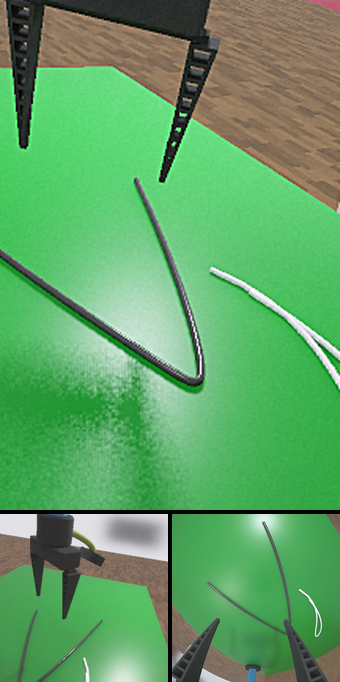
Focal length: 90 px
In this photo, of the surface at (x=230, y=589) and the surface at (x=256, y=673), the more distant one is the surface at (x=256, y=673).
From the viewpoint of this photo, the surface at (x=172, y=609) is 114.6 cm away.
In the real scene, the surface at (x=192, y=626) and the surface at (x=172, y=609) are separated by 161.7 cm, point to point.
